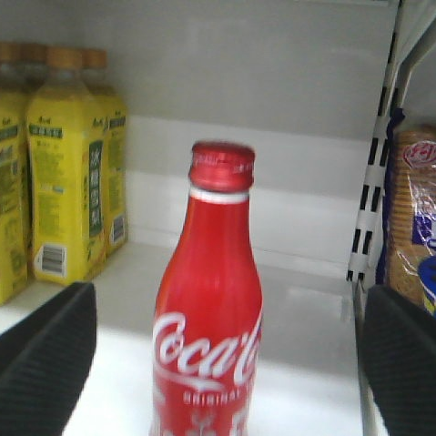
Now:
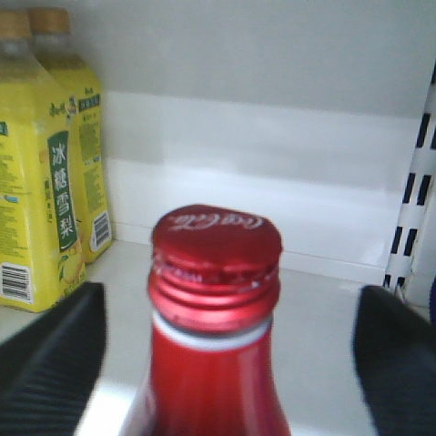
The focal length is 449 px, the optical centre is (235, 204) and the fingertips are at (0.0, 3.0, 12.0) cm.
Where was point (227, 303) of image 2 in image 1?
[228, 174]
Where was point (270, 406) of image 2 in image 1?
[246, 245]
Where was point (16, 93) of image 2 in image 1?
[71, 107]
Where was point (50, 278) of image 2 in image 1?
[81, 257]
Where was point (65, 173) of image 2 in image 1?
[98, 174]
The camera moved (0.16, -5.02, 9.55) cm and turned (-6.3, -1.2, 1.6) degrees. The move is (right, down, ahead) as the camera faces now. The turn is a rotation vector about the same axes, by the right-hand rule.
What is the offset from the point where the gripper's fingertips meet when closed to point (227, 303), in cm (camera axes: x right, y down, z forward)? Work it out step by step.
Match in image 1: (228, 174)
Lens distortion: small
With the camera's turn undone = (228, 174) rotated by (6.3, 1.2, -1.6) degrees = (236, 124)
Shift in y = 124 − 303 = -179 px
Pixels from centre = 124 − 204 = -80 px
Depth = (focal length × move down − pixels from centre × move ahead) ÷ shift = (449 × (-5.02) − (-80) × 9.55) ÷ (-179) = (-2253.98 − (-764)) ÷ (-179) = -1489.98 ÷ (-179) = 8.3 cm
Right of the camera = (x − centre x) × depth ÷ focal length = (227 − 235) × 8.3 ÷ 449 = -0.1 cm
Down from the camera = (y − centre y) × depth ÷ focal length = (303 − 204) × 8.3 ÷ 449 = 1.8 cm
From the fingertips = (right, down, depth) − fingertips = (-0.1, 1.8, 8.3) − (0.0, 3.0, 12.0) = (-0.1, -1.2, -3.7) cm
If I closed now, would that point be between the fingertips? no
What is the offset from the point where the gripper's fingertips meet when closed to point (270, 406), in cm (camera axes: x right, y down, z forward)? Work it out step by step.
Match in image 1: (246, 245)
Lens distortion: small
With the camera's turn undone = (246, 245) rotated by (6.3, 1.2, -1.6) degrees = (256, 195)
Shift in y = 195 − 406 = -211 px
Pixels from centre = 195 − 204 = -9 px
Depth = (focal length × move down − pixels from centre × move ahead) ÷ shift = (449 × (-5.02) − (-9) × 9.55) ÷ (-211) = (-2253.98 − (-85.95)) ÷ (-211) = -2168.03 ÷ (-211) = 10.3 cm
Right of the camera = (x − centre x) × depth ÷ focal length = (270 − 235) × 10.3 ÷ 449 = 0.8 cm
Down from the camera = (y − centre y) × depth ÷ focal length = (406 − 204) × 10.3 ÷ 449 = 4.6 cm
From the fingertips = (right, down, depth) − fingertips = (0.8, 4.6, 10.3) − (0.0, 3.0, 12.0) = (0.8, 1.6, -1.7) cm
If I closed now, would that point be between the fingertips? yes
